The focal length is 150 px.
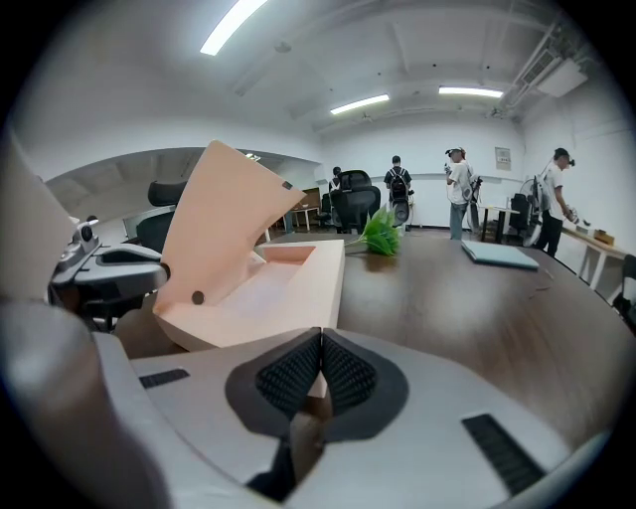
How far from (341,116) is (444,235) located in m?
3.996

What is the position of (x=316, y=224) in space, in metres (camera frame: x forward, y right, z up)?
(5.594, -0.187, 1.170)

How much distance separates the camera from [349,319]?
0.204 metres

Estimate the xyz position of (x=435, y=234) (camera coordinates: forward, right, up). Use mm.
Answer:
(3048, 2711, 499)

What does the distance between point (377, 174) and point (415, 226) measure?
1801 millimetres

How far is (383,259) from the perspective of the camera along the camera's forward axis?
37.7cm

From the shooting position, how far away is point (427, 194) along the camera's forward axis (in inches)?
129.13

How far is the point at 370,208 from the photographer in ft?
3.866

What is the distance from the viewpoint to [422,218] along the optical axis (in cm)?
357.6

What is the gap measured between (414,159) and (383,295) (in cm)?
440.3

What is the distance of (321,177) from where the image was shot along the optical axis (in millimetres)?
4573

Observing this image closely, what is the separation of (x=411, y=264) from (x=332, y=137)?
16.736ft

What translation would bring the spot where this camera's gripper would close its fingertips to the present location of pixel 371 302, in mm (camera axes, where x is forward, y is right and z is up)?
(125, 88, -25)

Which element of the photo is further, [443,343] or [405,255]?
[405,255]

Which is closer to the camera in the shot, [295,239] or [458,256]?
[458,256]

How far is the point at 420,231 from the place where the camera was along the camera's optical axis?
11.246ft

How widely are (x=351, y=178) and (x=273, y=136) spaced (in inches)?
115.29

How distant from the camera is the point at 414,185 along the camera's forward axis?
11.064 feet

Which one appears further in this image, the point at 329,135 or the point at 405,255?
the point at 329,135

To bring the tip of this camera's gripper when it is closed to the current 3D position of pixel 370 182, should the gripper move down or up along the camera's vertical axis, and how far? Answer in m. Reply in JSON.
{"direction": "up", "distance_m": 0.644}

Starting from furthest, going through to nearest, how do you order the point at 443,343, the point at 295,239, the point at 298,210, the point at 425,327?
the point at 298,210
the point at 295,239
the point at 425,327
the point at 443,343

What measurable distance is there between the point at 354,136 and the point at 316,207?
2.559 meters

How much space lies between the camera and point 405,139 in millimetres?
2959

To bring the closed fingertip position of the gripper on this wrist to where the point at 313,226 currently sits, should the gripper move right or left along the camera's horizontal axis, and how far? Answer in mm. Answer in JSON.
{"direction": "left", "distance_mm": 288}

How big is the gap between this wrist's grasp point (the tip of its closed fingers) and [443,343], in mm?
166

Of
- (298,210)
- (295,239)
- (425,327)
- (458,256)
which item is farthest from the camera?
(298,210)

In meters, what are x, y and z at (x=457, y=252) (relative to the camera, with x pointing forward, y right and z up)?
(0.362, 0.411, 0.009)
